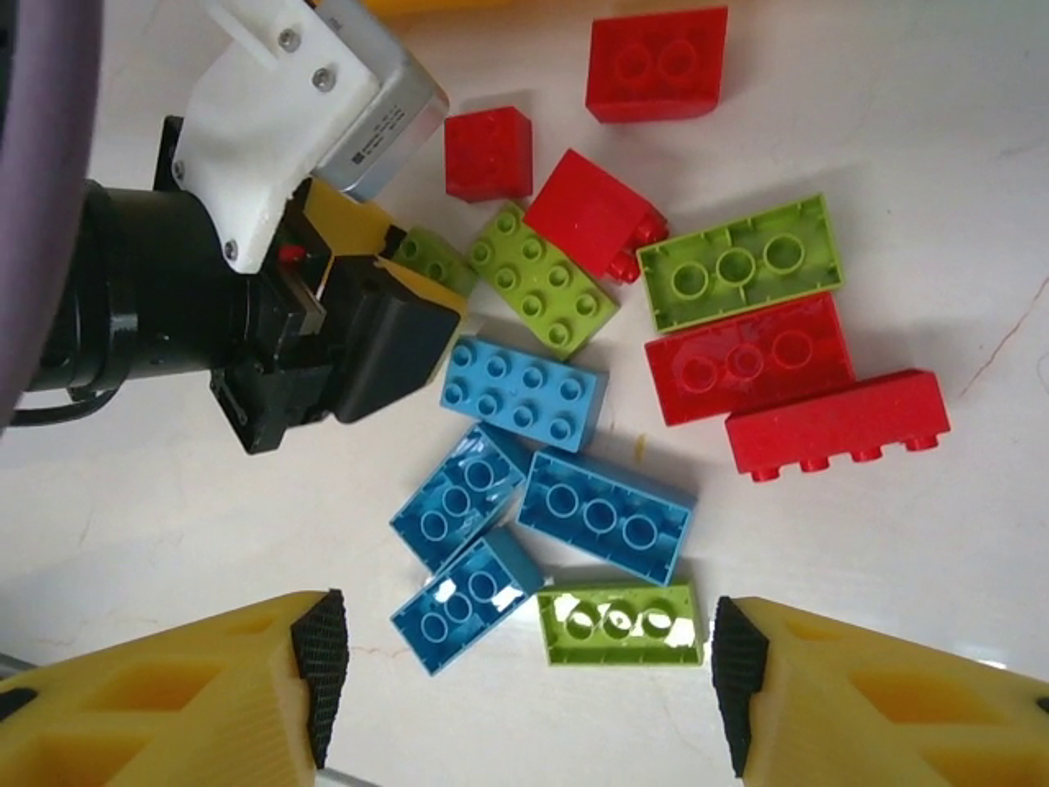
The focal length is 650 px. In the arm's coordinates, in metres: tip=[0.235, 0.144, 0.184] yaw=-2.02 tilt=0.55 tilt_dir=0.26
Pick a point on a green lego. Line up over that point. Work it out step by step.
Green lego: pixel (771, 258)
Going straight down, the gripper lands at: (693, 455)
Offset right in the image ≈ 0.028 m
Offset up in the image ≈ 0.073 m
Image right, in the arm's axes = (cos(yaw), sin(yaw)) = (cos(-2.02), sin(-2.02)) = (-0.434, -0.901)
Image up, in the arm's axes = (-sin(yaw), cos(yaw)) = (0.901, -0.434)
Move = offset right * image right + offset up * image up = 0.028 * (-0.434, -0.901) + 0.073 * (0.901, -0.434) = (0.054, -0.057) m
Target = tip + move = (0.235, 0.144) + (0.054, -0.057) = (0.289, 0.087) m
Length of the move = sqrt(0.054^2 + (-0.057)^2) = 0.079 m
Lined up to begin with (within 0.02 m)? 0.079 >= 0.02, so no
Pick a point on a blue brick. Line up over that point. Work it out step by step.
Blue brick: pixel (494, 577)
Going straight down, the gripper lands at: (693, 455)
Offset right in the image ≈ -0.077 m
Offset up in the image ≈ -0.053 m
Image right, in the arm's axes = (cos(yaw), sin(yaw)) = (cos(-2.02), sin(-2.02)) = (-0.434, -0.901)
Image up, in the arm's axes = (-sin(yaw), cos(yaw)) = (0.901, -0.434)
Move = offset right * image right + offset up * image up = -0.077 * (-0.434, -0.901) + (-0.053) * (0.901, -0.434) = (-0.014, 0.092) m
Target = tip + move = (0.235, 0.144) + (-0.014, 0.092) = (0.221, 0.236) m
Length of the move = sqrt((-0.014)^2 + 0.092^2) = 0.093 m
Lined up to begin with (within 0.02 m)? 0.093 >= 0.02, so no
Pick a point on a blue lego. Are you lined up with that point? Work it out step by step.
Blue lego: pixel (544, 400)
Going straight down, the gripper lands at: (693, 455)
Offset right in the image ≈ -0.055 m
Offset up in the image ≈ 0.021 m
Image right, in the arm's axes = (cos(yaw), sin(yaw)) = (cos(-2.02), sin(-2.02)) = (-0.434, -0.901)
Image up, in the arm's axes = (-sin(yaw), cos(yaw)) = (0.901, -0.434)
Move = offset right * image right + offset up * image up = -0.055 * (-0.434, -0.901) + 0.021 * (0.901, -0.434) = (0.043, 0.040) m
Target = tip + move = (0.235, 0.144) + (0.043, 0.040) = (0.278, 0.184) m
Length of the move = sqrt(0.043^2 + 0.040^2) = 0.059 m
Lined up (within 0.02 m)? 0.059 >= 0.02, so no
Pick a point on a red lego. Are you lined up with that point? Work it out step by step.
Red lego: pixel (658, 64)
Going straight down, the gripper lands at: (693, 455)
Offset right in the image ≈ -0.011 m
Offset up in the image ≈ 0.142 m
Image right, in the arm's axes = (cos(yaw), sin(yaw)) = (cos(-2.02), sin(-2.02)) = (-0.434, -0.901)
Image up, in the arm's axes = (-sin(yaw), cos(yaw)) = (0.901, -0.434)
Move = offset right * image right + offset up * image up = -0.011 * (-0.434, -0.901) + 0.142 * (0.901, -0.434) = (0.133, -0.052) m
Target = tip + move = (0.235, 0.144) + (0.133, -0.052) = (0.368, 0.092) m
Length of the move = sqrt(0.133^2 + (-0.052)^2) = 0.143 m
Lined up (within 0.02 m)? 0.143 >= 0.02, so no
